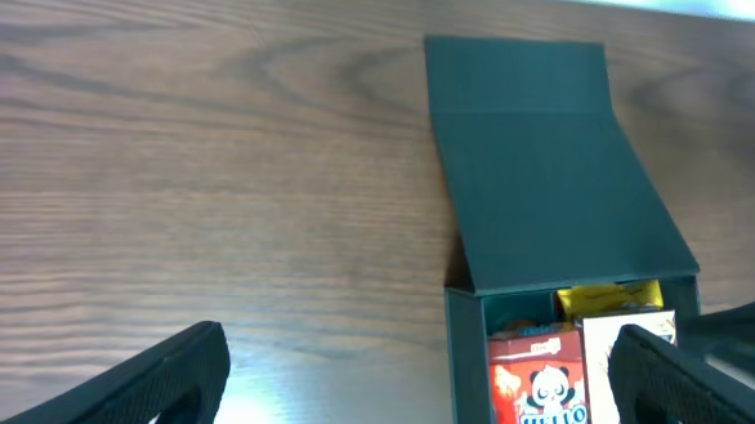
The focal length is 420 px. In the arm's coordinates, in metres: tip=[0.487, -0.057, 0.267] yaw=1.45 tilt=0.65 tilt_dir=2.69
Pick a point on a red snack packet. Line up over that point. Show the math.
Red snack packet: pixel (536, 364)
Spot straight below the gripper: (336, 285)
Error right in the picture ≈ 0.136 m
Error up in the picture ≈ -0.051 m
Picture right, in the arm's axes = (cos(yaw), sin(yaw)) = (cos(1.45), sin(1.45)) = (0.121, 0.993)
Picture up, in the arm's axes = (-sin(yaw), cos(yaw)) = (-0.993, 0.121)
Move = error right × picture right + error up × picture up = 0.136 × (0.121, 0.993) + (-0.051) × (-0.993, 0.121) = (0.067, 0.129) m
New position = tip + move = (0.487, -0.057) + (0.067, 0.129) = (0.554, 0.072) m
Distance to move = √(0.067² + 0.129²) = 0.145 m
Lined up already (within 0.02 m)? 0.145 ≥ 0.02, so no
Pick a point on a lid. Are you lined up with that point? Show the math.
Lid: pixel (564, 222)
Spot straight below the gripper: (336, 285)
Error right in the picture ≈ 0.183 m
Error up in the picture ≈ 0.053 m
Picture right, in the arm's axes = (cos(yaw), sin(yaw)) = (cos(1.45), sin(1.45)) = (0.121, 0.993)
Picture up, in the arm's axes = (-sin(yaw), cos(yaw)) = (-0.993, 0.121)
Move = error right × picture right + error up × picture up = 0.183 × (0.121, 0.993) + 0.053 × (-0.993, 0.121) = (-0.030, 0.188) m
New position = tip + move = (0.487, -0.057) + (-0.030, 0.188) = (0.457, 0.131) m
Distance to move = √((-0.030)² + 0.188²) = 0.190 m
Lined up (within 0.02 m)? 0.190 ≥ 0.02, so no
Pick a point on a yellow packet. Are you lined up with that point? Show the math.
Yellow packet: pixel (599, 298)
Spot straight below the gripper: (336, 285)
Error right in the picture ≈ 0.215 m
Error up in the picture ≈ -0.009 m
Picture right, in the arm's axes = (cos(yaw), sin(yaw)) = (cos(1.45), sin(1.45)) = (0.121, 0.993)
Picture up, in the arm's axes = (-sin(yaw), cos(yaw)) = (-0.993, 0.121)
Move = error right × picture right + error up × picture up = 0.215 × (0.121, 0.993) + (-0.009) × (-0.993, 0.121) = (0.035, 0.212) m
New position = tip + move = (0.487, -0.057) + (0.035, 0.212) = (0.522, 0.155) m
Distance to move = √(0.035² + 0.212²) = 0.215 m
Lined up (within 0.02 m)? 0.215 ≥ 0.02, so no
